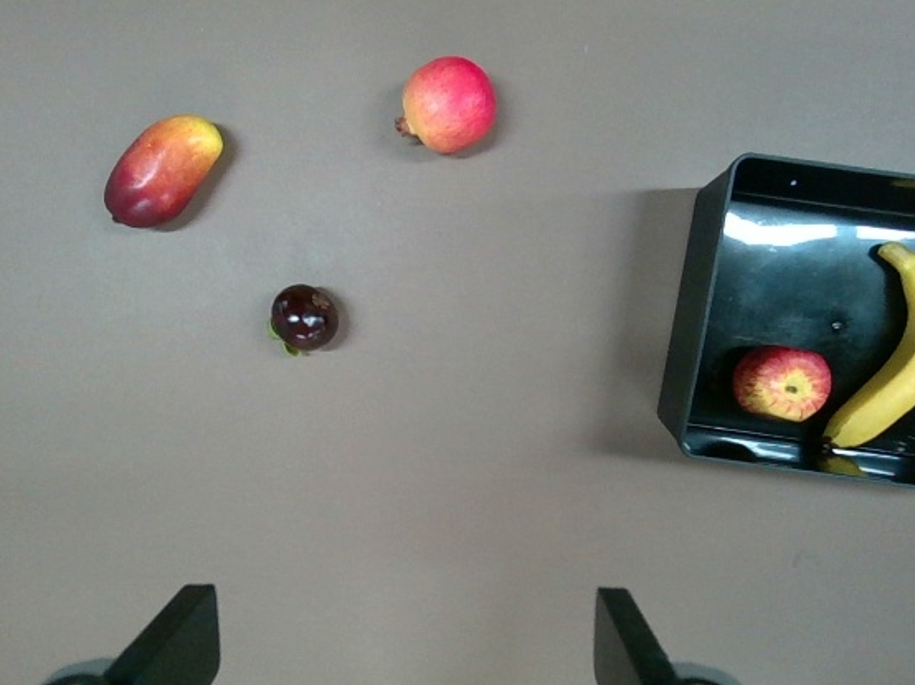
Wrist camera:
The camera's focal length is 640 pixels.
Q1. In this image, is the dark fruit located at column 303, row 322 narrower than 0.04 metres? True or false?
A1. false

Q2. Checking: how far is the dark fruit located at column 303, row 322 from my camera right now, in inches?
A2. 22.4 inches

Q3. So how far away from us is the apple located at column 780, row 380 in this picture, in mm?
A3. 543 millimetres

